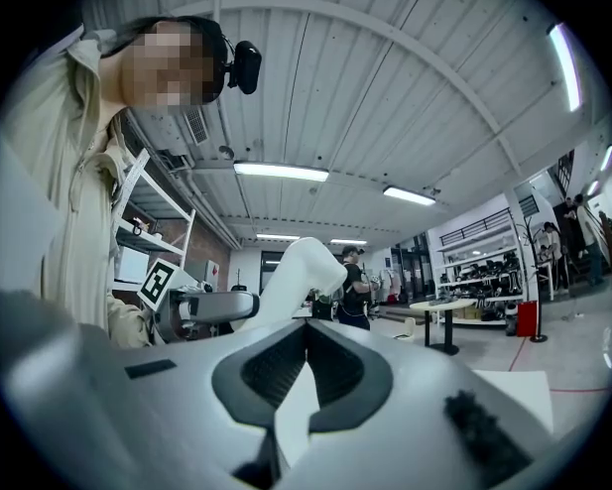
[request] How much greater is the camera distance to the spot at pixel <420, 260> than to the spot at pixel <329, 210>, in m? Leave out the unit.
[reply] 1.72
[request] What's the extra depth of the spot at pixel <392, 201> beyond the spot at pixel <268, 172>, in m? Leave out the unit.
[reply] 1.20
[request] How far is the spot at pixel <222, 120> from where the picture was taken, in m? Leave out the unit.
[reply] 1.36
[request] Find the distance between the spot at pixel <330, 220> and the camera. Give it in m. Leave out the unit.
[reply] 3.87
